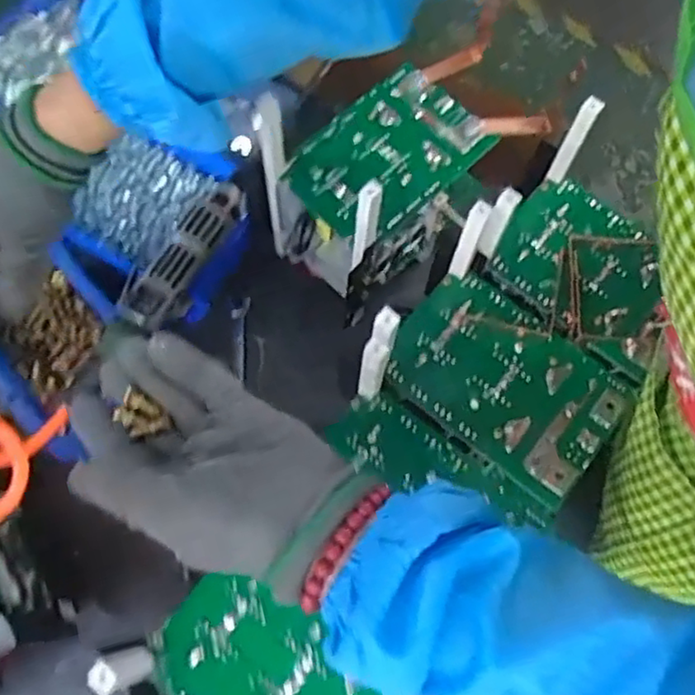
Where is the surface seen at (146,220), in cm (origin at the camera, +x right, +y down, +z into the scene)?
(-19.4, -12.2, 63.6)

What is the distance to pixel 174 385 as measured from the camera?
13.64 inches

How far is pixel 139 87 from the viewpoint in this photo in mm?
352

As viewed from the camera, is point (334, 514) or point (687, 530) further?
point (687, 530)

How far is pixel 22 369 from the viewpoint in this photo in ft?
2.006

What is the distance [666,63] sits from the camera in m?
1.610

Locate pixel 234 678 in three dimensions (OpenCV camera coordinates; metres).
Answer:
(-0.070, 0.205, 0.407)

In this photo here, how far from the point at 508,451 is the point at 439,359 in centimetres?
8.2

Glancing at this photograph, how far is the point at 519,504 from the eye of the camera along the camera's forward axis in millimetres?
448

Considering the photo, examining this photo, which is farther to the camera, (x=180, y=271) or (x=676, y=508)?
(x=180, y=271)

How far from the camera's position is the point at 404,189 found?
1.765 feet

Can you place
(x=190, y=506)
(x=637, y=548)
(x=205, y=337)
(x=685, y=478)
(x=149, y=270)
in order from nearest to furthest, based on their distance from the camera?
(x=190, y=506), (x=685, y=478), (x=637, y=548), (x=149, y=270), (x=205, y=337)

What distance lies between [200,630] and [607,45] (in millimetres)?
1669

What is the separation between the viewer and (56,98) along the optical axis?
24.78 inches

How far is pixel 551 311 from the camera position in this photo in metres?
0.497

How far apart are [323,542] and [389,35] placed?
277mm

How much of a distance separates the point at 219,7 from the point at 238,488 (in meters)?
0.237

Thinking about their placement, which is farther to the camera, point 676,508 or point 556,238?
point 556,238

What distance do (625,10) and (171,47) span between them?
158.6cm

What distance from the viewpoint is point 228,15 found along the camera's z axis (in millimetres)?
333

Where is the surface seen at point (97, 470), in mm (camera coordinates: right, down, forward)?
(-120, 59, 317)

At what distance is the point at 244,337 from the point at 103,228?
0.545 ft

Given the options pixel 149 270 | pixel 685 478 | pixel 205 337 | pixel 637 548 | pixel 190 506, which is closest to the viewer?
pixel 190 506
